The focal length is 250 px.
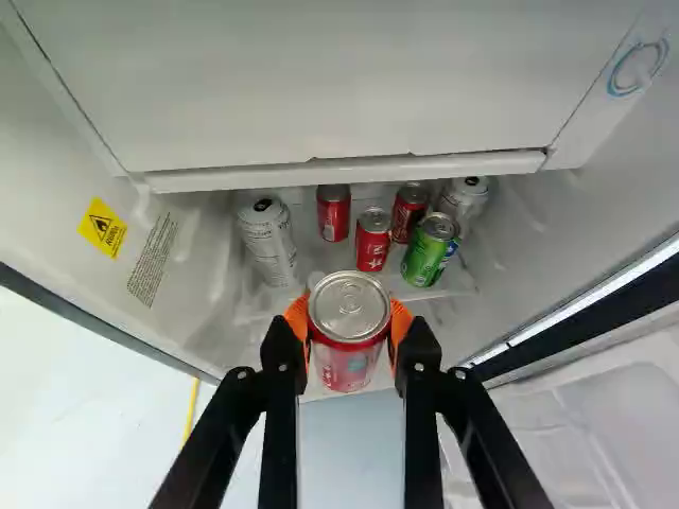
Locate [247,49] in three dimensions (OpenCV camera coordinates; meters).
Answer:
(-0.051, -0.109, 0.126)

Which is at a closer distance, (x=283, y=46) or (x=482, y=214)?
(x=283, y=46)

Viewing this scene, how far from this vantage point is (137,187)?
0.633ft

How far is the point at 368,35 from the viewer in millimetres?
129

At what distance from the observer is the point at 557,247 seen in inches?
10.85

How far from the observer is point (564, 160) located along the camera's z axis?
22.9cm

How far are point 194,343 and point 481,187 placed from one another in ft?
1.31

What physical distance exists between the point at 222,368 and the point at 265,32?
0.35 metres

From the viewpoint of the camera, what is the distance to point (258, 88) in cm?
14.2

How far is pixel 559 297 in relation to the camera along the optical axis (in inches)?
11.17

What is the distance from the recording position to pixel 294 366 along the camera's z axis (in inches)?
4.94

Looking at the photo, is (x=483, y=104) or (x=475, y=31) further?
(x=483, y=104)

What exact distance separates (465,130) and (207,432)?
23.5 cm

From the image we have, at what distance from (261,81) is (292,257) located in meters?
0.24

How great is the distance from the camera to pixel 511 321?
0.36 m

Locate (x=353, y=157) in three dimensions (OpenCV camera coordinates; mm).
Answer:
(3, -88, 208)

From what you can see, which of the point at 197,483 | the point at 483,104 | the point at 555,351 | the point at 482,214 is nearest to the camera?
the point at 197,483

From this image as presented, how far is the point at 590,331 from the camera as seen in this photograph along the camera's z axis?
0.26 meters

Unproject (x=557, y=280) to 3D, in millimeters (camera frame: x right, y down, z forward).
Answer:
(233, 18, 282)

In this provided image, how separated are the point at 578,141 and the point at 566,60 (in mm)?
86

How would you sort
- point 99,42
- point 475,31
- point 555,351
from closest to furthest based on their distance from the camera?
1. point 99,42
2. point 475,31
3. point 555,351

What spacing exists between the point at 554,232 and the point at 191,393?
0.83 meters

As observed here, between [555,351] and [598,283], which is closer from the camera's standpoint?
[598,283]
